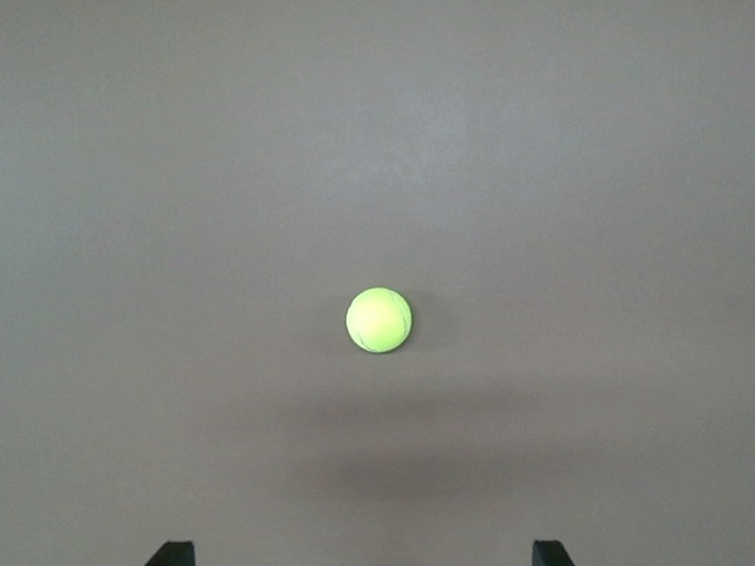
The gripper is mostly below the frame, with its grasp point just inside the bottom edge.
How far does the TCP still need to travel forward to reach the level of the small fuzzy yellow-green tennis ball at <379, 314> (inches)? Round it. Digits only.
16

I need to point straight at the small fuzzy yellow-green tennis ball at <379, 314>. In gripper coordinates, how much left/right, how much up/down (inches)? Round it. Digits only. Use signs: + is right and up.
[-1, 2]

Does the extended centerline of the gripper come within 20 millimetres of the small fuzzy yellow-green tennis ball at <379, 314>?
No.

